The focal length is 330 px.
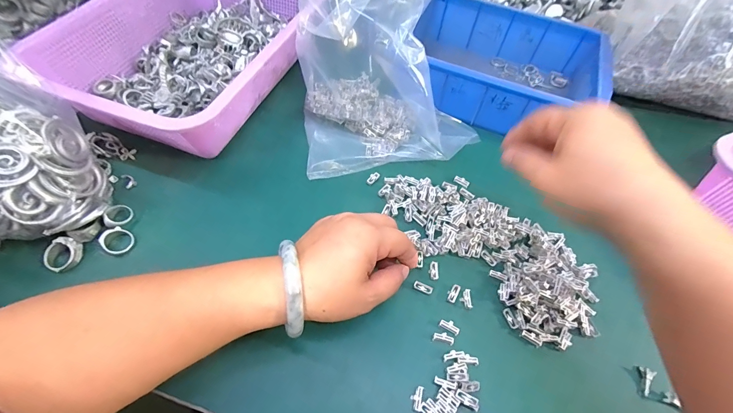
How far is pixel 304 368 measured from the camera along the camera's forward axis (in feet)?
0.84

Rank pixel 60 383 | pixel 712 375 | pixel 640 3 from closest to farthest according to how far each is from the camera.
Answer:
pixel 712 375 → pixel 60 383 → pixel 640 3

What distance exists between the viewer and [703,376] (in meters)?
0.17

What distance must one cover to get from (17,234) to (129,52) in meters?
0.25

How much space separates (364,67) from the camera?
426 millimetres

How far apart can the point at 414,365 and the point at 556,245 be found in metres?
0.18

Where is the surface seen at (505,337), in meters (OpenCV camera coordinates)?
(0.117, 0.111, 0.277)

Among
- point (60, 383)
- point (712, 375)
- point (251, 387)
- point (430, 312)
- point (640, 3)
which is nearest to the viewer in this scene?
point (712, 375)

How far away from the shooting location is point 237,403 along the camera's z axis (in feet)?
0.79

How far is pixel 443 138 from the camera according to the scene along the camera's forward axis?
0.38 m

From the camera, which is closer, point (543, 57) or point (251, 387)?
point (251, 387)

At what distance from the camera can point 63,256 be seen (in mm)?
282

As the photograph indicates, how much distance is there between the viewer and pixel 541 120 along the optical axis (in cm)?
22.2

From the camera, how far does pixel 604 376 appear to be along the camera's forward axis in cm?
26.3

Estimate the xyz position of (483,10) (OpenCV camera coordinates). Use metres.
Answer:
(0.162, -0.273, 0.456)

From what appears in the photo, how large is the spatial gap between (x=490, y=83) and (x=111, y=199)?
40.7 cm

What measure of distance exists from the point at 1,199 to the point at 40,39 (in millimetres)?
178

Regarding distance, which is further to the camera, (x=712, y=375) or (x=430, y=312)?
(x=430, y=312)

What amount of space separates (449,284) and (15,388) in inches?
11.56

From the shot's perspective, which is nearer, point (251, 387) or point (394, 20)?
point (251, 387)

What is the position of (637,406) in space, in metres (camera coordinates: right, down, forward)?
(0.212, 0.157, 0.256)

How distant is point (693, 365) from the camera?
0.17m

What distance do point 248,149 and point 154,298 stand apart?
209 mm
